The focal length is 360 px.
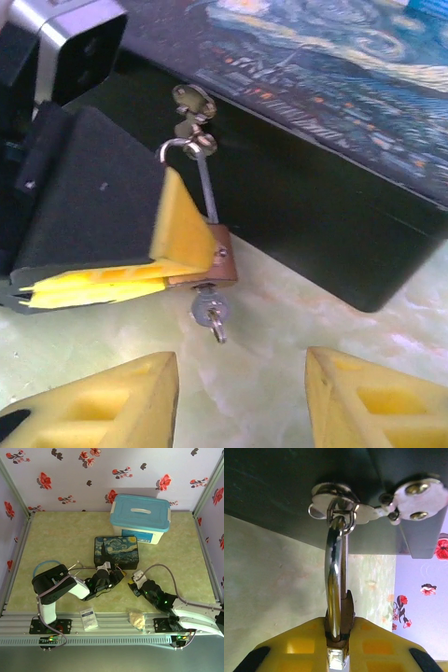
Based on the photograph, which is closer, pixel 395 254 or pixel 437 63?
pixel 395 254

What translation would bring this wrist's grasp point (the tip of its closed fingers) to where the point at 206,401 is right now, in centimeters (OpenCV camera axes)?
(-1.2, 4.0, 6.5)

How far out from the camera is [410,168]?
0.134m

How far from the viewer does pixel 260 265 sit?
0.204 m

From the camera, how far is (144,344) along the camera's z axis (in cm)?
17.1

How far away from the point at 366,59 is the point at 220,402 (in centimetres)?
18.2

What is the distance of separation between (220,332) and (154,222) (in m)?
0.058

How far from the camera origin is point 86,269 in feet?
0.345

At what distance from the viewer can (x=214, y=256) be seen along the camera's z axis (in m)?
0.149

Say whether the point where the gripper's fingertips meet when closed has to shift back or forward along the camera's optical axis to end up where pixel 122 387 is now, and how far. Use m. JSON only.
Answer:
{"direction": "back", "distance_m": 0.021}

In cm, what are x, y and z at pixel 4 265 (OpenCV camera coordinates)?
(-5.7, 1.1, 9.6)

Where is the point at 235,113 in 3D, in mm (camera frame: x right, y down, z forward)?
(5, -48, 157)

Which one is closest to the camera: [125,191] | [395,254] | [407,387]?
[407,387]

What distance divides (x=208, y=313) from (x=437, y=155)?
0.364 ft

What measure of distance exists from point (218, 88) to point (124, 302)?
0.366 feet

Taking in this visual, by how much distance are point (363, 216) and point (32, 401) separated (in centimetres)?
13.0

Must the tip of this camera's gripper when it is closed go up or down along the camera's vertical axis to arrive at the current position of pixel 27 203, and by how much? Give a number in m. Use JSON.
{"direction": "up", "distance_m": 0.043}

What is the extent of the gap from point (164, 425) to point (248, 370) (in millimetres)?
94

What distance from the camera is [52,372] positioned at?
0.160m

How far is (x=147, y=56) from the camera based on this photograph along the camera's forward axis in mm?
169

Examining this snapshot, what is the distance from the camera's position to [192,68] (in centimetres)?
16.5

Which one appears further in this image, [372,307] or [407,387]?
[372,307]

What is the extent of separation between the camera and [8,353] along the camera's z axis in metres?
0.164

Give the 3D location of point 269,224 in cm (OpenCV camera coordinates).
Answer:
(2.4, 0.0, 19.1)

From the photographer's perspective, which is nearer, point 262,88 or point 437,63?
point 262,88

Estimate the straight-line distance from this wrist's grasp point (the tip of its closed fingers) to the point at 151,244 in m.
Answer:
0.045

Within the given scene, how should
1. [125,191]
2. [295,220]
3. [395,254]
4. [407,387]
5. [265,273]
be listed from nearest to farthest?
[407,387] → [125,191] → [395,254] → [295,220] → [265,273]
